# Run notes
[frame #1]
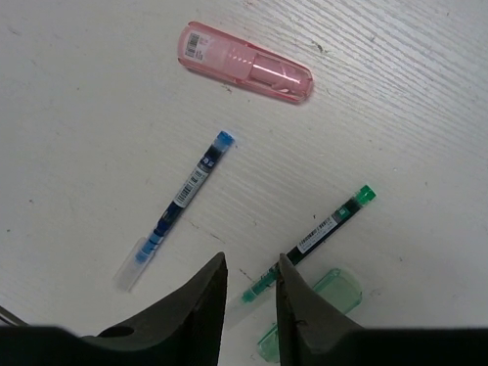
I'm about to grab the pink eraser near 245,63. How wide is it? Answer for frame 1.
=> approximately 2.5 cm
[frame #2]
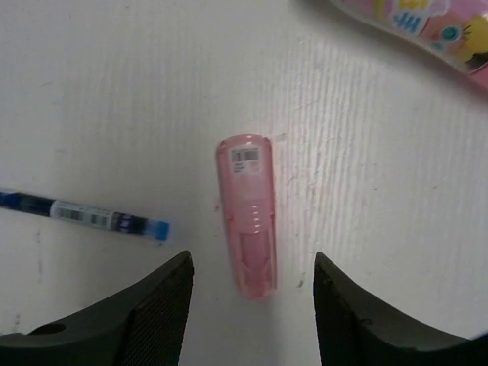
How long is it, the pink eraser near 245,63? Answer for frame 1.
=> approximately 8.6 cm
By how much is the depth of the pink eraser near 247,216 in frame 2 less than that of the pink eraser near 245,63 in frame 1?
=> 3.4 cm
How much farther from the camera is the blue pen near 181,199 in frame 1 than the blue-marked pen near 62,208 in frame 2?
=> 6.7 cm
